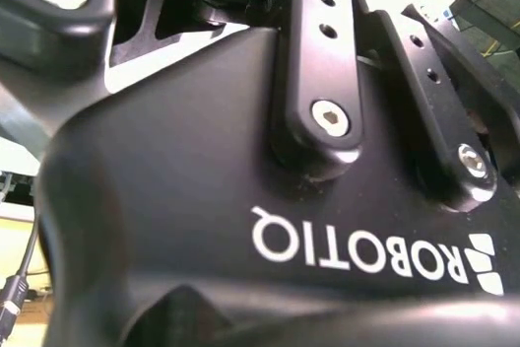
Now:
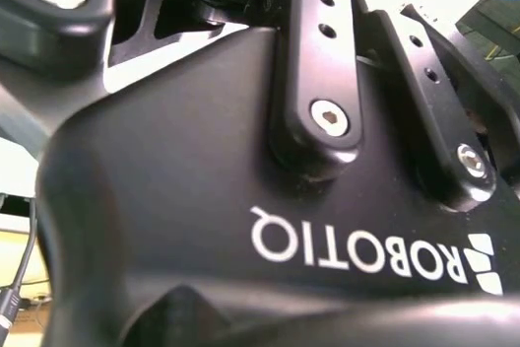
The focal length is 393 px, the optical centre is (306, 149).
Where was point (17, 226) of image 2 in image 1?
[21, 214]
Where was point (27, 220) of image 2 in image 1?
[31, 209]
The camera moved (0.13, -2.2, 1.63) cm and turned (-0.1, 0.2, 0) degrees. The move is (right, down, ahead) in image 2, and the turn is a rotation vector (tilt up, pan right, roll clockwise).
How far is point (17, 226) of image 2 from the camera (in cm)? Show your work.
Same point in image 1: (21, 214)
Lens distortion: too large to triangulate
Depth by eye ~ 90.1 cm
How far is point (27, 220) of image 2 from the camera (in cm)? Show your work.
Same point in image 1: (31, 209)
Lens distortion: too large to triangulate
Depth by eye ~ 92.7 cm
